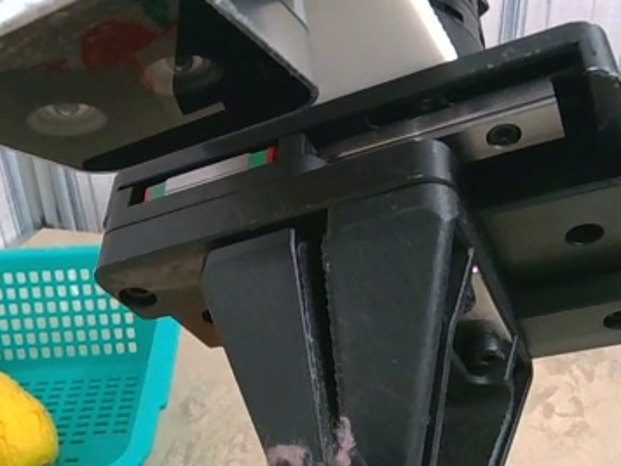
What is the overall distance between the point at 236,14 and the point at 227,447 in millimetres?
473

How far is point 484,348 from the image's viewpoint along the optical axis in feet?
0.424

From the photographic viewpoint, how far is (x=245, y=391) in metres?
0.111

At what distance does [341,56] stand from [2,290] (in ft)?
1.725

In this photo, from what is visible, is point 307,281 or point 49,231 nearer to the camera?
point 307,281

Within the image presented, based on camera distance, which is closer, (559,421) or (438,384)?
(438,384)

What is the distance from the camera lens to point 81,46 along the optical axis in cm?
7.3

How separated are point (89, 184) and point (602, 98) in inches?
32.08

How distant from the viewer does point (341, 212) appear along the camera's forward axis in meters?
0.112

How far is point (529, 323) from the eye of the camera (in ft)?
0.462

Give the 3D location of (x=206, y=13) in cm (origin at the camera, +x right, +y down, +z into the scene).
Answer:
(-1.1, -2.3, 7.2)

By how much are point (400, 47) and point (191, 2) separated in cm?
5.6

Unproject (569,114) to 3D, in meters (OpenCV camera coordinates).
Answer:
(0.044, -0.020, 0.116)

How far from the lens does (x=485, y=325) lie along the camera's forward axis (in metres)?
0.128

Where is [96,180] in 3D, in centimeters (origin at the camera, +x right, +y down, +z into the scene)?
(-26.8, -6.5, 85.3)

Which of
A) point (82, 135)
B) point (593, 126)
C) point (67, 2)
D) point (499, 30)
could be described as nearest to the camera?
point (67, 2)

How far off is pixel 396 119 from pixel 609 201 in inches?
1.57

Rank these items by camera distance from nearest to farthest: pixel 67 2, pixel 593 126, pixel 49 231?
pixel 67 2, pixel 593 126, pixel 49 231

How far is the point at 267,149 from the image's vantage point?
0.129 m

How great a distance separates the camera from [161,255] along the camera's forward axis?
0.126m

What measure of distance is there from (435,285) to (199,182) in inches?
2.13

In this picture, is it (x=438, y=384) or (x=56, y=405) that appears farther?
(x=56, y=405)

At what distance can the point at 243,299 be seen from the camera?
0.376 ft
